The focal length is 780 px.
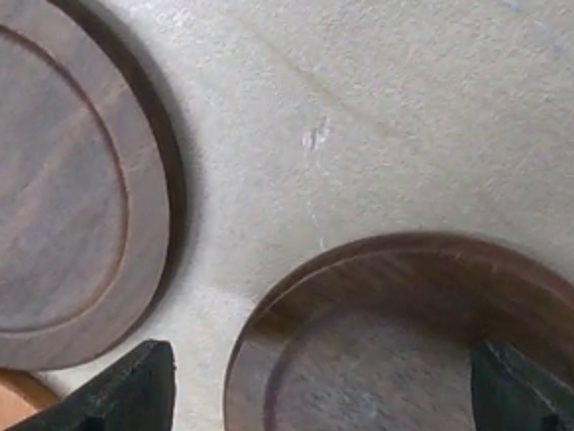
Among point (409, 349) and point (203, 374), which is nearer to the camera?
point (409, 349)

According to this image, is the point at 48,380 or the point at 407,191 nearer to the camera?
the point at 407,191

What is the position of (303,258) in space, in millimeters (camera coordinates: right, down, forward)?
(4, 9, 161)

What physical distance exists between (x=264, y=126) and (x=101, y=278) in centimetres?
5.0

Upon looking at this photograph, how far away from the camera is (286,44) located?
0.15 meters

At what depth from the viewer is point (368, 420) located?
0.528 feet

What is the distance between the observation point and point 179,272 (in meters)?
0.17

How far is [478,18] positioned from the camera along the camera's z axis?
13.7 centimetres

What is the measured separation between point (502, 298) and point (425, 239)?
19 millimetres

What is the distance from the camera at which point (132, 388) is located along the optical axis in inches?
4.66

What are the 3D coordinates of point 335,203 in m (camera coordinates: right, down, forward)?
(0.010, -0.002, 0.155)

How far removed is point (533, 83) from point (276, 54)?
0.05 m

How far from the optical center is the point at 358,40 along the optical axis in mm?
144

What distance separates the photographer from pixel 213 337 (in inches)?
6.80

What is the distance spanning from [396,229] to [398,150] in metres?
0.02

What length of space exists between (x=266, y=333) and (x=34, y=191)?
0.192 feet

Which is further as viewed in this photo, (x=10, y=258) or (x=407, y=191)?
(x=10, y=258)

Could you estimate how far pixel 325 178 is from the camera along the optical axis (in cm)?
15.4

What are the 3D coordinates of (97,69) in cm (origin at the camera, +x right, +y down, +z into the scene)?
(-3.7, -2.8, 15.4)

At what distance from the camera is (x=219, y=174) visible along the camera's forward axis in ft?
0.52

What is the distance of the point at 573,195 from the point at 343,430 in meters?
0.07
